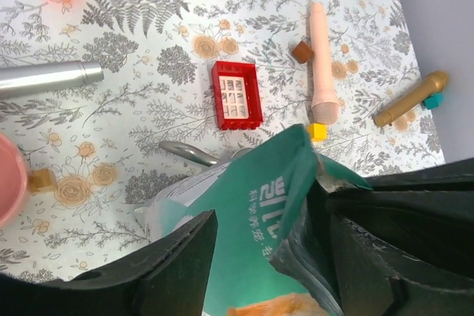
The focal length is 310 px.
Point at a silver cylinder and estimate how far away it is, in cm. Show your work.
Location: (1, 83)
Endpoints: (32, 65), (35, 93)
Size in pixels = sqrt((35 - 32)^2 + (93 - 65)^2) = 28 px
Actual size ≈ 3.2 cm
Depth = focal length * actual size / size in pixels = 310 * 3.2 / 28 = 35.4 cm
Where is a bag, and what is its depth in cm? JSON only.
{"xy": [263, 313], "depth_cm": 19.5}
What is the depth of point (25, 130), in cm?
38.0
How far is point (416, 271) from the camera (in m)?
0.078
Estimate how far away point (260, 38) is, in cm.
55.1
